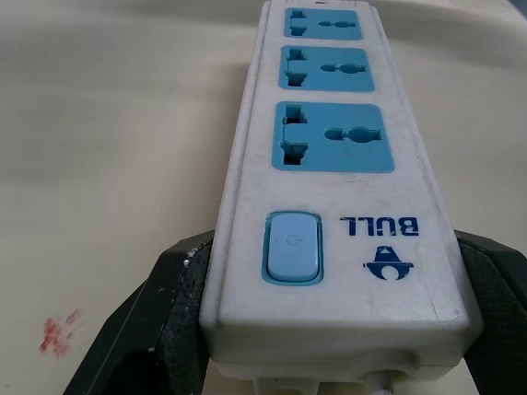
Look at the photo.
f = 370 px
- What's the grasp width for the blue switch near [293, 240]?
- It's about 0.4 in across.
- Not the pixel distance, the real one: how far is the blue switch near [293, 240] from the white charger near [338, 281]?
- Estimated: 0.5 in.
